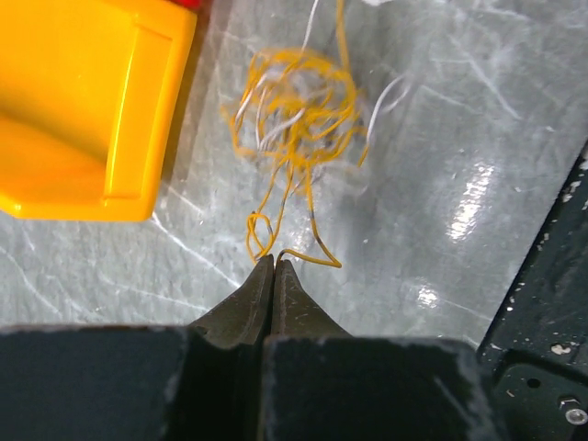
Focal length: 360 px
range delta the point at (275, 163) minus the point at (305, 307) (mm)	122
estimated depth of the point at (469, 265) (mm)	196
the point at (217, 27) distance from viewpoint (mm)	202
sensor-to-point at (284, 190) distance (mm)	217
